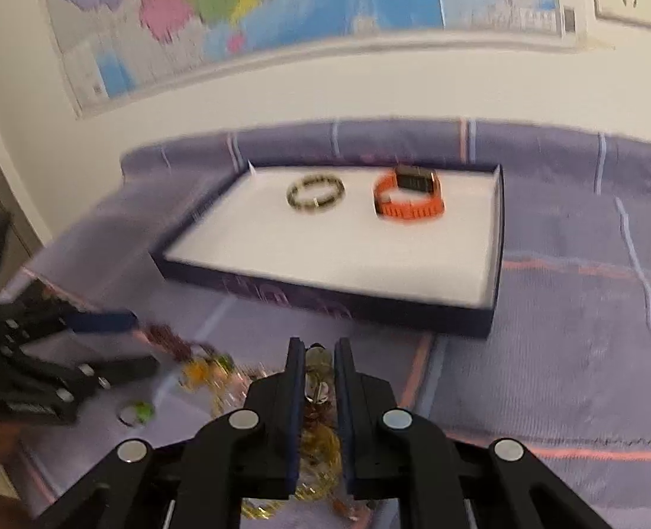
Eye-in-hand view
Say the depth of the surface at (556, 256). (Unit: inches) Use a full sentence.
The scene depth at the surface at (556, 256) is 9.9 inches.

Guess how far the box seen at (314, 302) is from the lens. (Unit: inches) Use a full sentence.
Relative to the camera, the box seen at (314, 302) sits at a depth of 10.2 inches.

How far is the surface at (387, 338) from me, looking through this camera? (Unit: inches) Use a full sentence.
The camera's distance to the surface at (387, 338) comes out to 9.3 inches.

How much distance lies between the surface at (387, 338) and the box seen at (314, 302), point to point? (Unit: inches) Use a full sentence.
Measured point to point, the surface at (387, 338) and the box seen at (314, 302) are 2.3 inches apart.

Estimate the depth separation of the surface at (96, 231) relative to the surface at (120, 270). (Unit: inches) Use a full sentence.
The difference in camera distance, the surface at (96, 231) minus the surface at (120, 270), is 3.6 inches.

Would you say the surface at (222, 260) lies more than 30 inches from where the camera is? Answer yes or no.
No.

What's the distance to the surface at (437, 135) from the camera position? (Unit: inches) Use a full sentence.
From the viewpoint of this photo, the surface at (437, 135) is 15.7 inches away.

